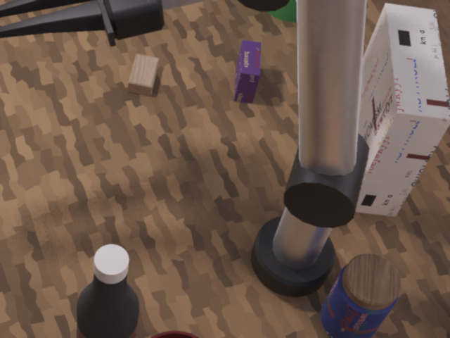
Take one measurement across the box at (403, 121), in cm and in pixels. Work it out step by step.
Physical size ≈ 25.7 cm
Edge pixels: (398, 211), (411, 7)
Size in the image = √((411 − 398)² + (211 − 7)²) = 204 px
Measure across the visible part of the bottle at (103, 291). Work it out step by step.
Physical size ≈ 4.8 cm
Edge pixels: (82, 291), (133, 291)
Size in the image = 133 − 82 = 51 px
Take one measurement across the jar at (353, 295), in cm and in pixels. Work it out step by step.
Physical size ≈ 6.5 cm
Edge pixels: (334, 284), (387, 314)
Size in the image = √((387 − 334)² + (314 − 284)²) = 61 px
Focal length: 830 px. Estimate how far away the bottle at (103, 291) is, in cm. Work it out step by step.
Depth = focal length × physical size ÷ size in the image = 830 × 4.8 ÷ 51 = 78.1 cm
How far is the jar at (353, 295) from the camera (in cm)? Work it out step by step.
Depth = focal length × physical size ÷ size in the image = 830 × 6.5 ÷ 61 = 88.4 cm
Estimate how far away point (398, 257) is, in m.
1.041
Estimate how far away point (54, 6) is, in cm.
86.2
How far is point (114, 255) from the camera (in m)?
0.724
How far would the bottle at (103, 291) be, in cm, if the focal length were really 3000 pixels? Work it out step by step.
Depth = focal length × physical size ÷ size in the image = 3000 × 4.8 ÷ 51 = 282.4 cm
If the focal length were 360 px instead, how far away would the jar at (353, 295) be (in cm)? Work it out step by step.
Depth = focal length × physical size ÷ size in the image = 360 × 6.5 ÷ 61 = 38.4 cm
